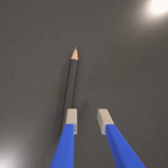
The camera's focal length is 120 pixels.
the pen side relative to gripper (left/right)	left
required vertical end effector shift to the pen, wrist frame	up 1.4 centimeters
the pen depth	13.6 centimeters
